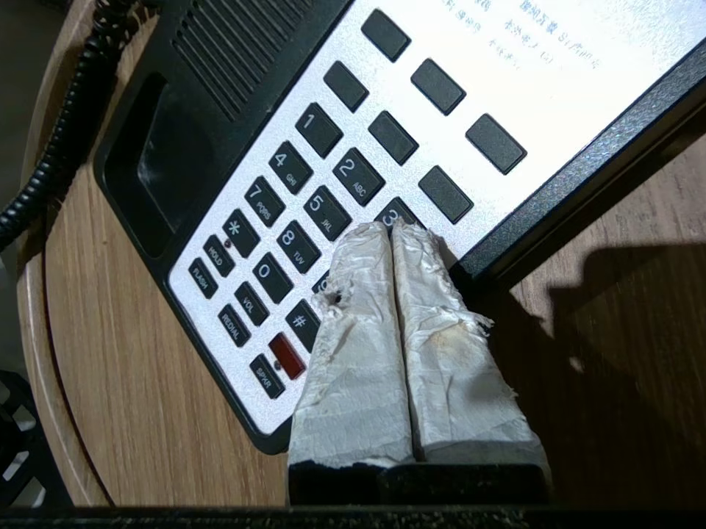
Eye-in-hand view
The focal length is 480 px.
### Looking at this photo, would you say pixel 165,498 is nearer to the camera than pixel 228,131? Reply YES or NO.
NO.

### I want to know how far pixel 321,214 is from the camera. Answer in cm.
14.4 cm.

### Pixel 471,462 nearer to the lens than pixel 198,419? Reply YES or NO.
YES.

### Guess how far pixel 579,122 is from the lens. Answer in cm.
11.0 cm.

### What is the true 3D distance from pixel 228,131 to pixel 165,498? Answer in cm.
18.0 cm.

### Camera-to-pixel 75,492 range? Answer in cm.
24.8 cm.

